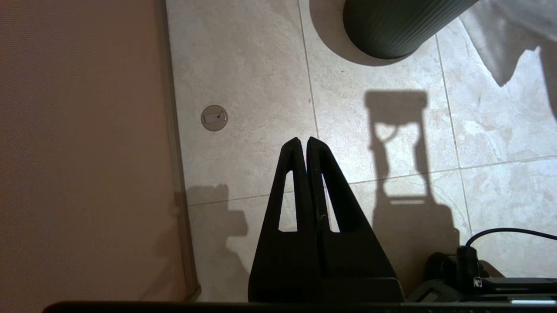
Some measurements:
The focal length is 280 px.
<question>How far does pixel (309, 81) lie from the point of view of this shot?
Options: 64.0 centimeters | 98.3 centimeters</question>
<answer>64.0 centimeters</answer>
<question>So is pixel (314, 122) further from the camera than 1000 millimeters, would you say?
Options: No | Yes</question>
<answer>No</answer>
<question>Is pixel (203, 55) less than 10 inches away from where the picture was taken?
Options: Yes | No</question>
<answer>No</answer>
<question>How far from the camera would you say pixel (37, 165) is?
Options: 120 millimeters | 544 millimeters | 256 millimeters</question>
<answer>256 millimeters</answer>
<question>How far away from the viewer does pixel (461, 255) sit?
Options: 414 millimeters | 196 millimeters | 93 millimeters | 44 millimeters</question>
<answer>414 millimeters</answer>
